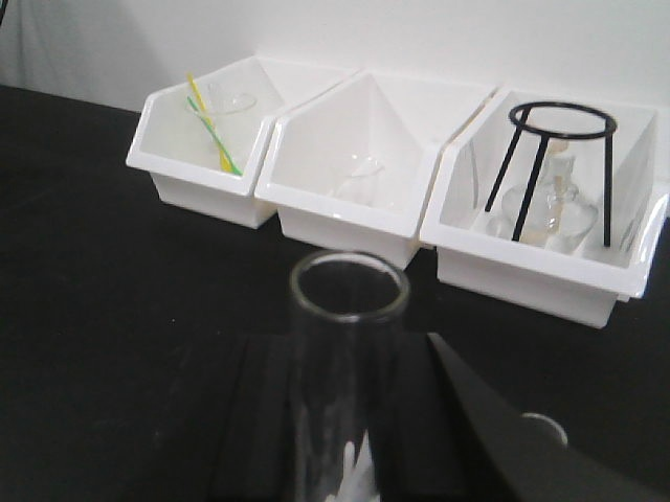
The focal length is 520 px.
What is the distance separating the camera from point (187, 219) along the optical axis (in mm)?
547

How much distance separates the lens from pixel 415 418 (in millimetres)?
85

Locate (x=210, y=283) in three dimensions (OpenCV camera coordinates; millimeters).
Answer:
(-107, 42, 451)

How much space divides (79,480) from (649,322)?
0.41 metres

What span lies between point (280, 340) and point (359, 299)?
0.059 ft

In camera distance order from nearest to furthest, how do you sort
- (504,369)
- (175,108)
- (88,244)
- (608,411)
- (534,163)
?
(608,411), (504,369), (534,163), (88,244), (175,108)

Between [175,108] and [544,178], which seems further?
[175,108]

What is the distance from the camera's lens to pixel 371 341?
90 millimetres

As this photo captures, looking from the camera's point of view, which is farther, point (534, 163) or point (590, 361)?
point (534, 163)

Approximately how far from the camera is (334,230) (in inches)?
18.42

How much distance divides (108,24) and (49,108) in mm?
193

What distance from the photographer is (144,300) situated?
0.43 m

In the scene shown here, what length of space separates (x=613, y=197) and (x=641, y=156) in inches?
1.67

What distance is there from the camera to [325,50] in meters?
0.63

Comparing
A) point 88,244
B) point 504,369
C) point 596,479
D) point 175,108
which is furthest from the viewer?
point 175,108

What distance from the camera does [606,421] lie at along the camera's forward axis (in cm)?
32.8

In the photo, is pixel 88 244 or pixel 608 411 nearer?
pixel 608 411

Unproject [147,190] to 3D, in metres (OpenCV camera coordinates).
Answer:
(-0.217, -0.051, 0.606)

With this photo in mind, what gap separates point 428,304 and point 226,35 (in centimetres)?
46.8

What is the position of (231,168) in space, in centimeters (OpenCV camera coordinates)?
(-11.6, -7.5, 58.9)

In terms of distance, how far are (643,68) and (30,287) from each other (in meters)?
0.58

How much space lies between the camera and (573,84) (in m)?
0.52

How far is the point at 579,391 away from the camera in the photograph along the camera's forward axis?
34.8 centimetres
